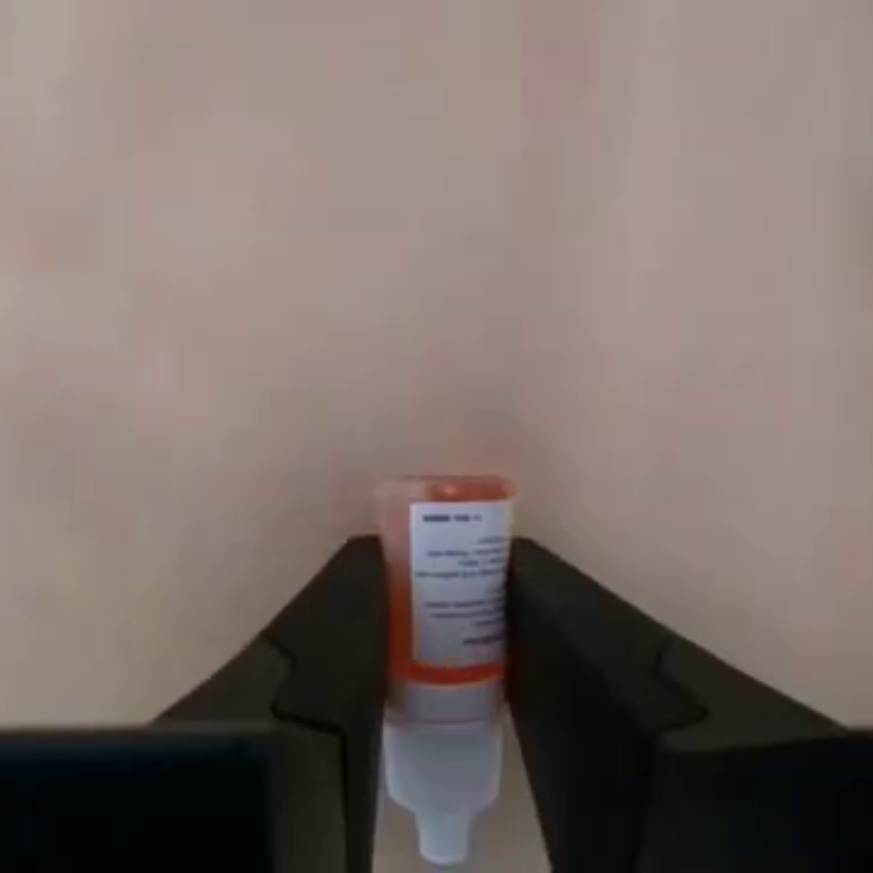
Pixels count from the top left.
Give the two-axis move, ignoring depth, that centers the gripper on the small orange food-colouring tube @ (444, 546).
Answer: 0.2 cm to the left, 1.2 cm up.
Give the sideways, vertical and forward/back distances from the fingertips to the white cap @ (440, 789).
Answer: 0.2 cm to the left, 1.7 cm down, 2.1 cm back.
